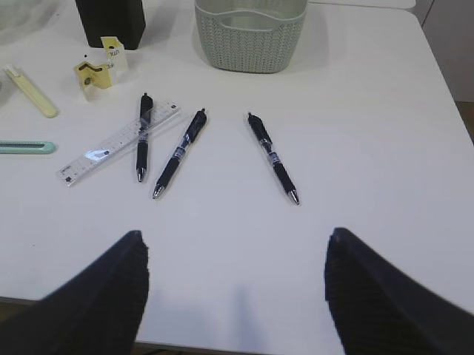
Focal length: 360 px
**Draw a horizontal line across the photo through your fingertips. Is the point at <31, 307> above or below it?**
Below.

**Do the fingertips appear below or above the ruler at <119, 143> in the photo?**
Below.

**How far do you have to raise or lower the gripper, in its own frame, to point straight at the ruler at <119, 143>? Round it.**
8 cm down.

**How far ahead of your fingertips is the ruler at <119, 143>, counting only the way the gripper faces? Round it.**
About 31 cm.

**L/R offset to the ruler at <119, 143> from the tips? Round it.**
13 cm left.

